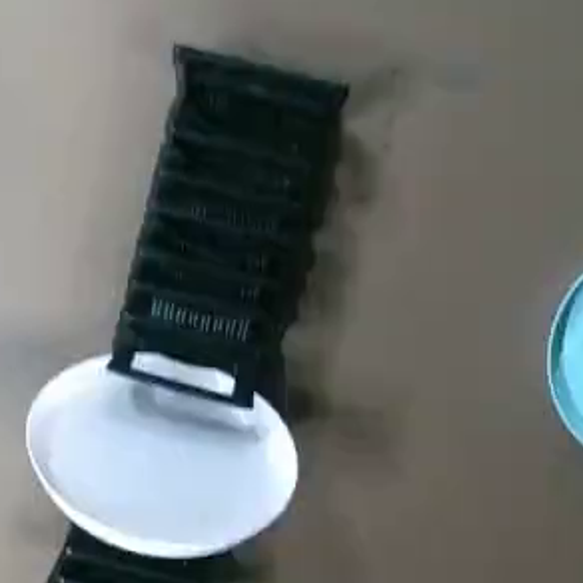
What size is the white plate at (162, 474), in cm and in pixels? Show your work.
Physical span ≈ 17.8 cm
Opposite edges: (26, 429), (289, 498)
Span in pixels = √((289 - 26)² + (498 - 429)²) = 272 px
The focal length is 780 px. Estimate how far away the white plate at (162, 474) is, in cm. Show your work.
Depth = focal length · physical span / span in pixels = 780 · 17.8 / 272 = 51.0 cm
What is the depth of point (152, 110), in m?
0.59
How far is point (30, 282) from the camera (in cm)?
61.0
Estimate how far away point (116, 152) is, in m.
0.59
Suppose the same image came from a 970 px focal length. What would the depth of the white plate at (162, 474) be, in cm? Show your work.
Depth = focal length · physical span / span in pixels = 970 · 17.8 / 272 = 63.5 cm
